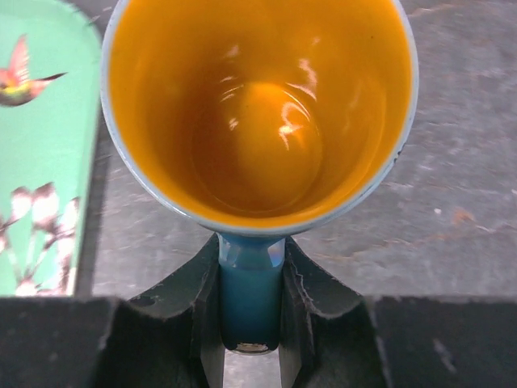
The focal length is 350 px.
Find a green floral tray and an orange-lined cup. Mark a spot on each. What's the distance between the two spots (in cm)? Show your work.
Green floral tray: at (8, 52), depth ≈ 24.8 cm
Orange-lined cup: at (260, 89), depth ≈ 14.0 cm
Difference in the image plane ≈ 18.9 cm
Depth difference = 24.8 - 14.0 = 10.8 cm
Distance = √(difference in the image plane² + depth difference²) = √(18.9² + 10.8²) = 21.8 cm
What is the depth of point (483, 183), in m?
0.29
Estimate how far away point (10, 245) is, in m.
0.25
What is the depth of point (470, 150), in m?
0.29
